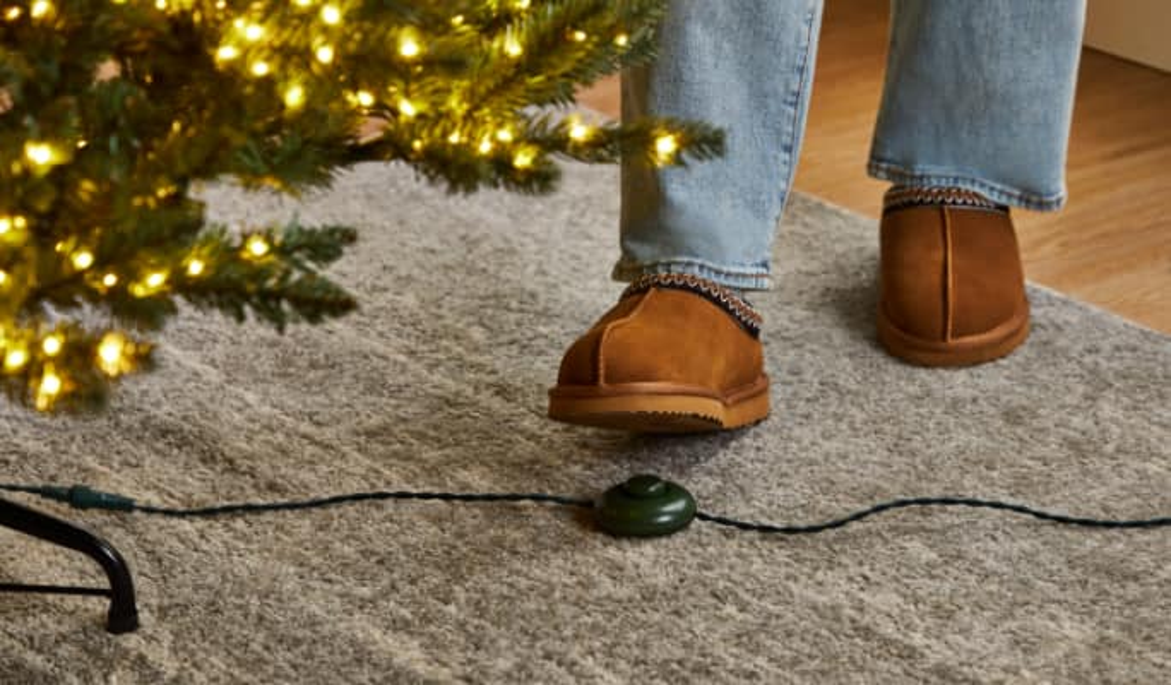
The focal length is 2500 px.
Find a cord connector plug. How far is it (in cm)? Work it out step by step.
Pixel: (88, 497)
Endpoints: (38, 490), (136, 506)
Size in the image = √((136 - 38)² + (506 - 490)²) = 99 px
Actual size ≈ 6.2 cm
Depth = focal length · actual size / size in the image = 2500 · 6.2 / 99 = 156.6 cm
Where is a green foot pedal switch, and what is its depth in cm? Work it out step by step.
Pixel: (644, 507)
Endpoints: (594, 511), (694, 504)
Size in the image = √((694 - 594)² + (511 - 504)²) = 100 px
Actual size ≈ 6.3 cm
Depth = focal length · actual size / size in the image = 2500 · 6.3 / 100 = 157.5 cm
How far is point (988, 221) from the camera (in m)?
1.86
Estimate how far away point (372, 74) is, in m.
1.21
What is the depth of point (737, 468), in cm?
167.5
